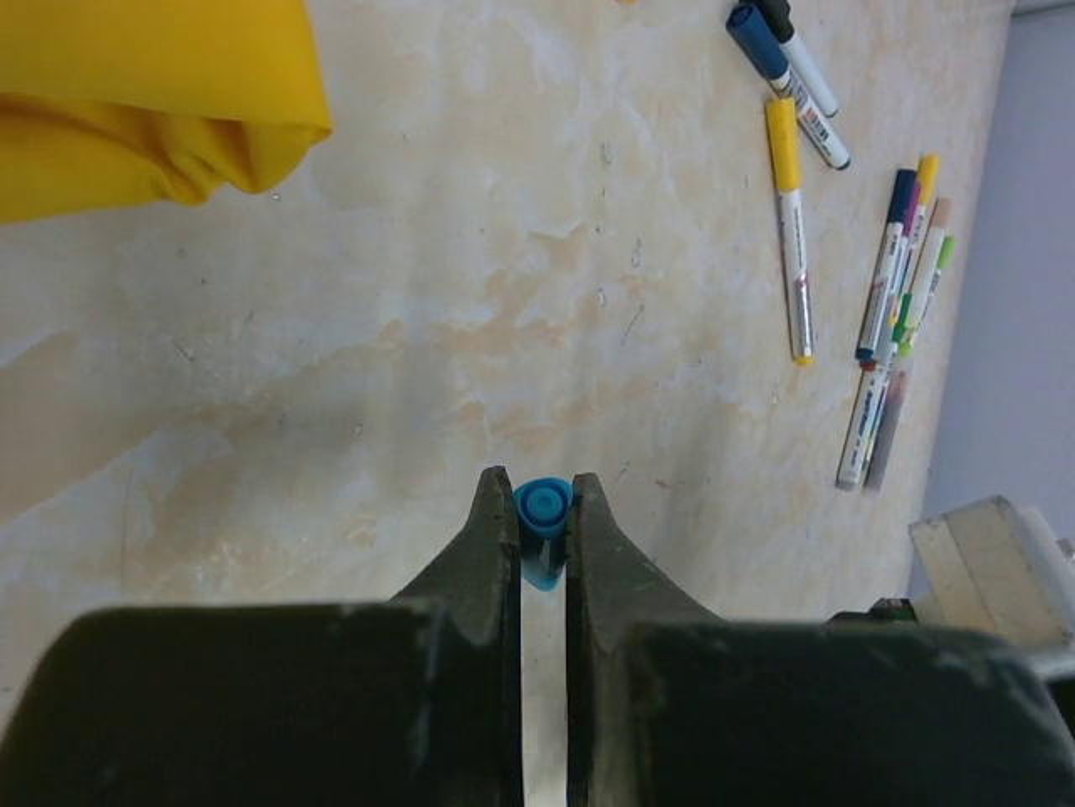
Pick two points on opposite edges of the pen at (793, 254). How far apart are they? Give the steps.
Physical size ≈ 13.8 cm
Opposite edges: (779, 100), (804, 364)
Size in pixels = √((804 - 779)² + (364 - 100)²) = 265 px
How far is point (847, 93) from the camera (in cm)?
37.0
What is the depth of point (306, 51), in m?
0.101
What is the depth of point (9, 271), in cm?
10.9
